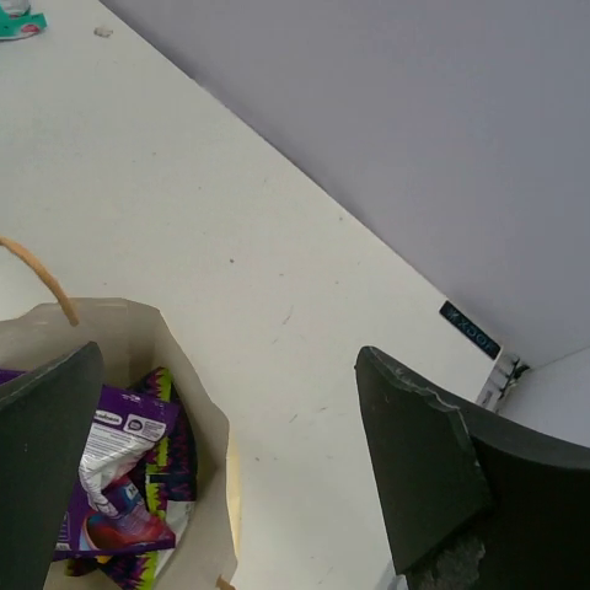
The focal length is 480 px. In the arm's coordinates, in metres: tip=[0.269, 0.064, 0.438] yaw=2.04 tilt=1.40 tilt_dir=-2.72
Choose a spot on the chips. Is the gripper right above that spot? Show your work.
Chips: at (121, 461)
Where the gripper would land: (148, 488)
Error right in the image ≈ -0.026 m
Error up in the image ≈ 0.011 m
Image right, in the arm's axes = (cos(yaw), sin(yaw)) = (cos(2.04), sin(2.04)) = (-0.452, 0.892)
Image up, in the arm's axes = (-sin(yaw), cos(yaw)) = (-0.892, -0.452)
Move = error right × image right + error up × image up = -0.026 × (-0.452, 0.892) + 0.011 × (-0.892, -0.452) = (0.002, -0.028) m
Goal = tip + move = (0.269, 0.064) + (0.002, -0.028) = (0.271, 0.036) m
Distance to move = √(0.002² + (-0.028)²) = 0.028 m
Lined up (within 0.02 m)? 0.028 ≥ 0.02, so no
